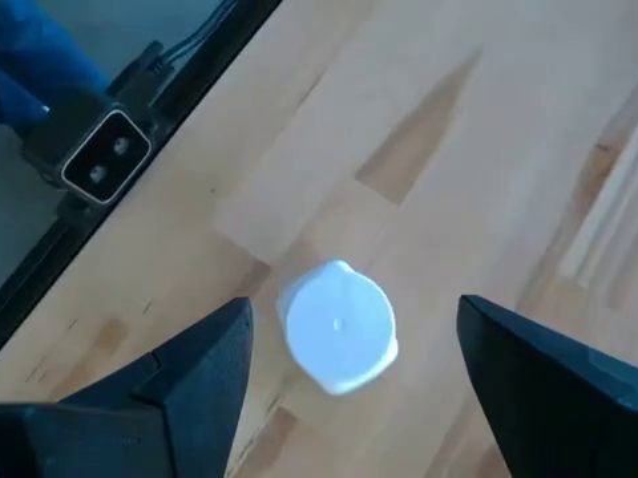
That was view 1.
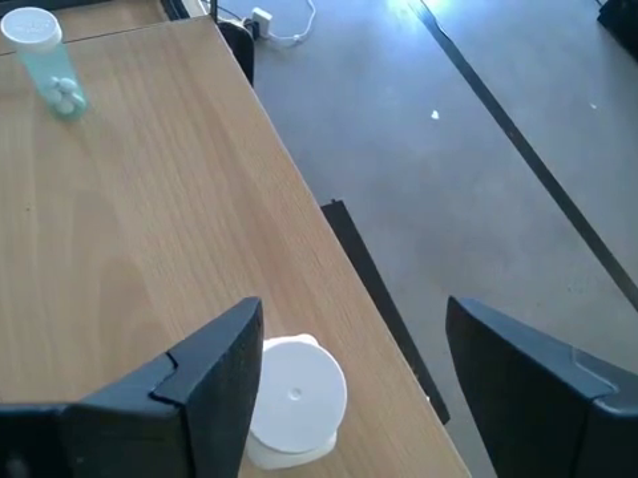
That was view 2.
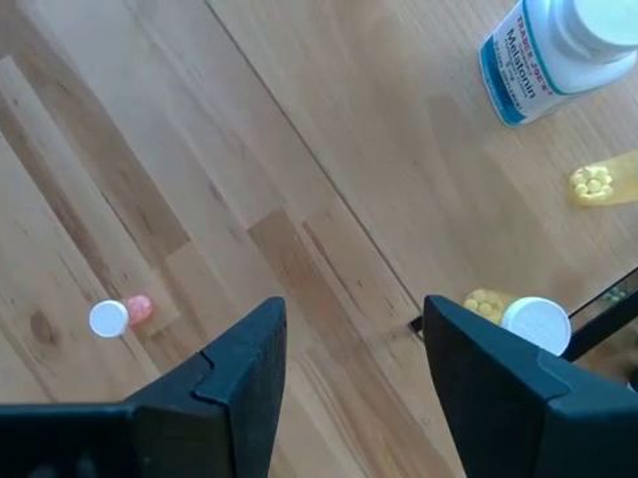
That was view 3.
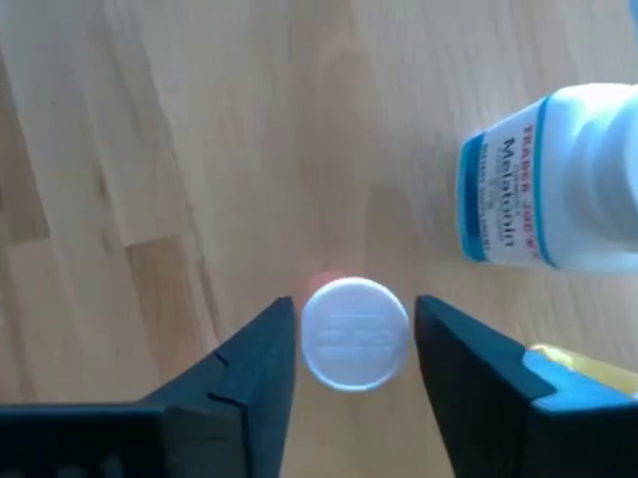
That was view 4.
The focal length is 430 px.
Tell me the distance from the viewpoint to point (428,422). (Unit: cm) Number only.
16.5
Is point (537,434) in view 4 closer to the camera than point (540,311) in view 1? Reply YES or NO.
YES
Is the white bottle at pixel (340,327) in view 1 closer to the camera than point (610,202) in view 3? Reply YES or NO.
YES
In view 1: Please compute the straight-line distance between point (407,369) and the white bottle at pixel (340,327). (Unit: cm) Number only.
9.2
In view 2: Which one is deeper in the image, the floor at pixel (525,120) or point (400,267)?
floor at pixel (525,120)
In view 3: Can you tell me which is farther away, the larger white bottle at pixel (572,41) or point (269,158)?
point (269,158)
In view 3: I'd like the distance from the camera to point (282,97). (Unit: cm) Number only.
23.2
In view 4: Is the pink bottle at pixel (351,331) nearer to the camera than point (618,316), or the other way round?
pink bottle at pixel (351,331)
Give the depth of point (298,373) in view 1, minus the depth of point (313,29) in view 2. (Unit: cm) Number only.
-154.5
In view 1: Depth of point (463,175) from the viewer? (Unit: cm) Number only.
24.9
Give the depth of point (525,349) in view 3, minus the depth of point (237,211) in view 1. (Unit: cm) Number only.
-16.5
